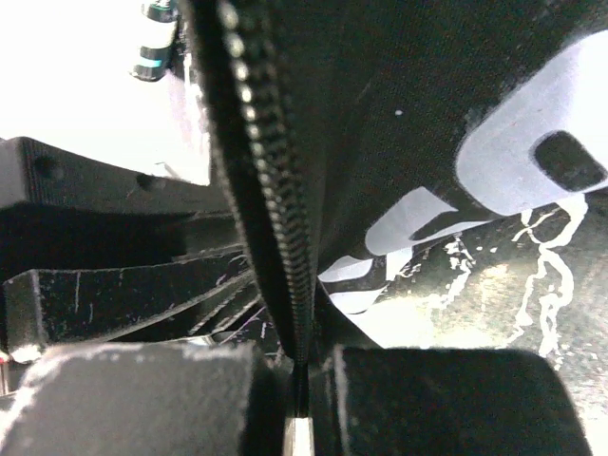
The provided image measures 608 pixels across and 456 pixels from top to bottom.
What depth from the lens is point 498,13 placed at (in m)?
0.14

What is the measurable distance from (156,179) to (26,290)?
0.187 feet

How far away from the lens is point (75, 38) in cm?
62.0

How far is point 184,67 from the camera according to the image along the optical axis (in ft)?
1.70

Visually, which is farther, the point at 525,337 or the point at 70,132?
the point at 70,132

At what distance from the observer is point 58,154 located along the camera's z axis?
4.41 inches

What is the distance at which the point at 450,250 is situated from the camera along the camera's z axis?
0.738 feet

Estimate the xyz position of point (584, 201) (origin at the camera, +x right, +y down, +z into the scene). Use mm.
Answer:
(122, -13, 162)

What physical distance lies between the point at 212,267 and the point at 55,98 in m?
0.69

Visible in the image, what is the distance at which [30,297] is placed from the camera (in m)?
0.09

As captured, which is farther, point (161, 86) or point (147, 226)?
point (161, 86)

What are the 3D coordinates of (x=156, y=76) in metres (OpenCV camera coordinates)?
(-0.225, -0.231, 0.549)

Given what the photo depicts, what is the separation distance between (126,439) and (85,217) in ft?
0.34

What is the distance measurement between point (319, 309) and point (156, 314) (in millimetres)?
56

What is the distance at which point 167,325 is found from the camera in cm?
14.1

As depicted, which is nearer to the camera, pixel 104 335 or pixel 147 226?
pixel 104 335

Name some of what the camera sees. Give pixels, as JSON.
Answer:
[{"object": "white logo", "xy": [513, 153]}]

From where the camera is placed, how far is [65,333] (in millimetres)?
96
